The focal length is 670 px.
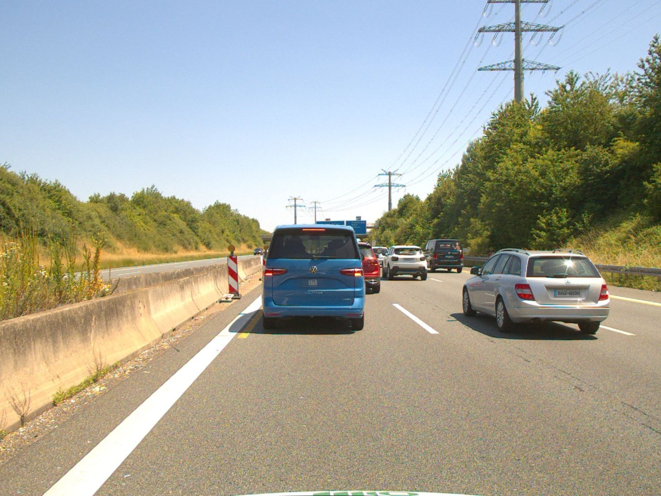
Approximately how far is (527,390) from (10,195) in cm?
6325

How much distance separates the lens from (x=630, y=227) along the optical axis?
35729 mm

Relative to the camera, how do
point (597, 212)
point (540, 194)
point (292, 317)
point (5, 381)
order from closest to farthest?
1. point (5, 381)
2. point (292, 317)
3. point (597, 212)
4. point (540, 194)

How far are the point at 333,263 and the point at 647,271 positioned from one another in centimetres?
1898

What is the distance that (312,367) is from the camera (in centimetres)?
846

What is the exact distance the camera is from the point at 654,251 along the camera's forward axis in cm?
3049

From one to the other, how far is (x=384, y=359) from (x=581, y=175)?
42.8 meters

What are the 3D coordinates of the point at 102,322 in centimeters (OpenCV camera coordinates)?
(-279, 86, 814)

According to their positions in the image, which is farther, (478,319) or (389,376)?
(478,319)

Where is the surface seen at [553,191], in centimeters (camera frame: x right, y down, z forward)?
(1578, -377, 4708)

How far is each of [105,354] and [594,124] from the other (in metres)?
52.6

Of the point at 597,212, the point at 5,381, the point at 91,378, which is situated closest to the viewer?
the point at 5,381

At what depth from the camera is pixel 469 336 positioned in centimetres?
1126

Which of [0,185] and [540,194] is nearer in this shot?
[540,194]

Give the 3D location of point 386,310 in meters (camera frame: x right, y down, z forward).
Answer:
(1.30, 1.41, 15.73)

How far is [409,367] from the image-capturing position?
839 cm

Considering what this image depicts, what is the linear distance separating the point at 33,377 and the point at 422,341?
628cm

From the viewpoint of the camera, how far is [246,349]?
977cm

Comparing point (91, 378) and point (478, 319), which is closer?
point (91, 378)

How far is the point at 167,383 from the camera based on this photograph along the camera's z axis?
24.2ft

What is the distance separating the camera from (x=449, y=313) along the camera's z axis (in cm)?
1511

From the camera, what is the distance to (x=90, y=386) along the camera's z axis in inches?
280

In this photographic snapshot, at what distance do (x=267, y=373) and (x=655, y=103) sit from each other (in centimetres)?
4771
